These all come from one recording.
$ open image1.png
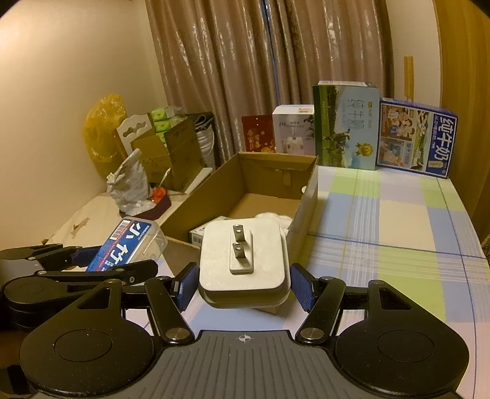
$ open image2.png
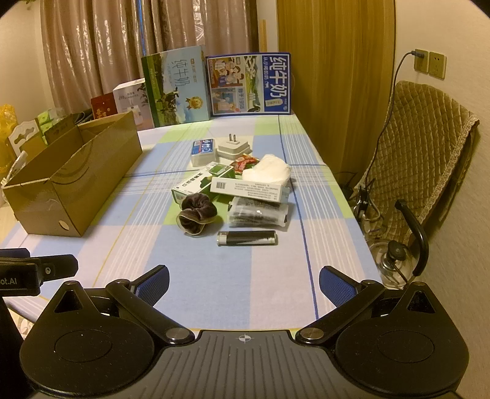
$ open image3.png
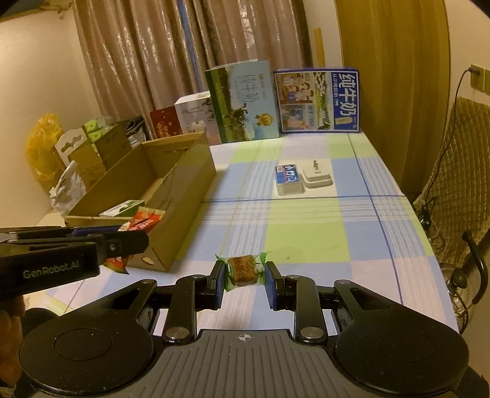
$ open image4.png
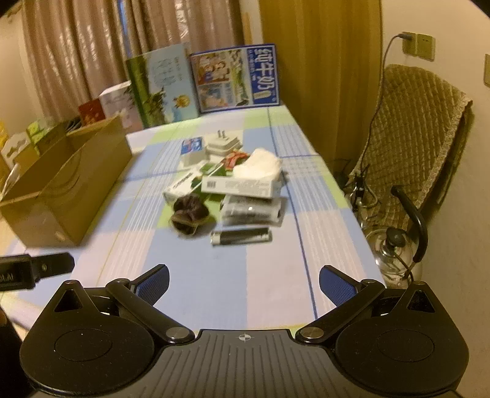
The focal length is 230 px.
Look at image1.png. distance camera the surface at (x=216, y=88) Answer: about 1.6 metres
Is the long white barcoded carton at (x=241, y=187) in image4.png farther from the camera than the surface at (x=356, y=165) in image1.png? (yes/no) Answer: no
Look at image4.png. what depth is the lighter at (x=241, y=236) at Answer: about 0.3 metres
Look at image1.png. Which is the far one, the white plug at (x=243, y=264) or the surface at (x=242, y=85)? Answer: the surface at (x=242, y=85)
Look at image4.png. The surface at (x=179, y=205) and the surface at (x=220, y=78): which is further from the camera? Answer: the surface at (x=220, y=78)
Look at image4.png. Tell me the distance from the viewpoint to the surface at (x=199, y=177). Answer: about 0.4 metres
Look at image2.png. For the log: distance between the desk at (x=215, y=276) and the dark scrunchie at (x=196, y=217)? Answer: about 0.1 metres
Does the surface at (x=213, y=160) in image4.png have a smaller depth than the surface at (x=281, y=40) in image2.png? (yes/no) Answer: yes
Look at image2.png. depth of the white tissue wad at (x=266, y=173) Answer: about 0.4 metres
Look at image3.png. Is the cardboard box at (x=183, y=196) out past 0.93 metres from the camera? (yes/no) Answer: no
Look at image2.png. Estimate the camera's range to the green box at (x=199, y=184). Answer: about 0.4 metres
